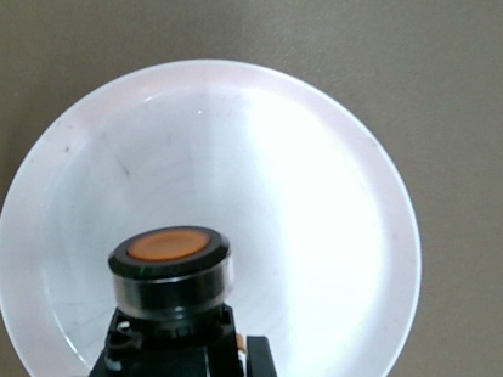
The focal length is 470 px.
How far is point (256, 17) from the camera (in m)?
0.207
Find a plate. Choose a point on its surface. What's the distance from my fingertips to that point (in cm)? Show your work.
Where the fingertips would meet: at (193, 363), depth ≈ 16.4 cm
Plate: at (233, 147), depth ≈ 21.0 cm
Ahead = object depth - fingertip depth = 21.0 - 16.4 = 4.6 cm
Right of the fingertips ≈ 1.5 cm
Down from the fingertips ≈ -7.9 cm
Total distance = √(ahead² + right² + down²) = √(4.6² + 1.5² + (-7.9)²) = 9.3 cm
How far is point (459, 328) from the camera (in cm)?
23.2
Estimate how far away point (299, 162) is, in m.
0.210
